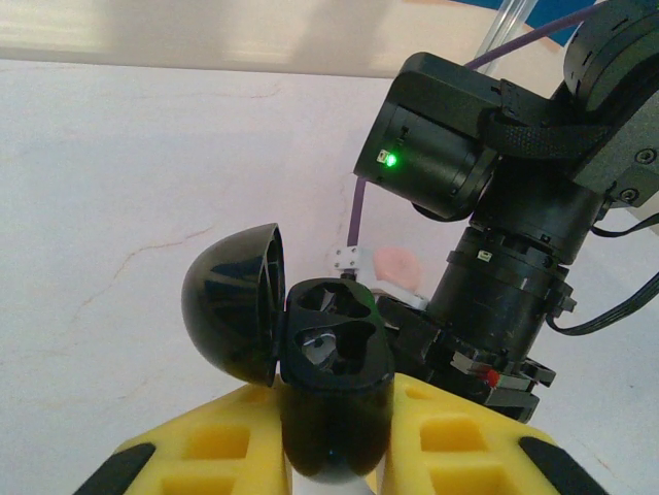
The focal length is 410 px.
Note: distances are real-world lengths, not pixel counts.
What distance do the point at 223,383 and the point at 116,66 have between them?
0.408 m

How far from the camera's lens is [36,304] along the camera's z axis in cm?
25.8

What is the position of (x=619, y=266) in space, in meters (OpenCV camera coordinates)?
(0.368, 0.025, 0.510)

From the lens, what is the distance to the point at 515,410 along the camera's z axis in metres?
0.207

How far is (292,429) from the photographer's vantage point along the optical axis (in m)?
0.067

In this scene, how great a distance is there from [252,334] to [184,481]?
0.022m

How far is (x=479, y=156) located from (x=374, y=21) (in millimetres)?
557

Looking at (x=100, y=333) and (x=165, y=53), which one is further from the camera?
(x=165, y=53)

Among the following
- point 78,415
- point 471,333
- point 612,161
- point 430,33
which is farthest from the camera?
point 430,33

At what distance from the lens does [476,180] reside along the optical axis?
7.65 inches

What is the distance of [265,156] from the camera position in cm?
44.2

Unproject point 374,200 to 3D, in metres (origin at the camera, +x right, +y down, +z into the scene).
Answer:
(0.049, -0.051, 0.446)

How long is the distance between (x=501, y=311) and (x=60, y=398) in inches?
9.59

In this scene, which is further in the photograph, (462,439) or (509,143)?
(509,143)

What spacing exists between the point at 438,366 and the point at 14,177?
1.144ft

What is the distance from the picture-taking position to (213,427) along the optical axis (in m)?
0.067

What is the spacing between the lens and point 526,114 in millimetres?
183

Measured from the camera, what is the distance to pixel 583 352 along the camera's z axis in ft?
1.253

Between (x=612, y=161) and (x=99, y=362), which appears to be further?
(x=99, y=362)

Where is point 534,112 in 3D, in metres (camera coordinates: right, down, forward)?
(0.095, -0.062, 0.187)

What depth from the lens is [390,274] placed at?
13.67 inches

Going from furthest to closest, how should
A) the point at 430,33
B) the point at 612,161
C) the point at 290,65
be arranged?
the point at 430,33 → the point at 290,65 → the point at 612,161

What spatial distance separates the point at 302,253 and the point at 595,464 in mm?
281
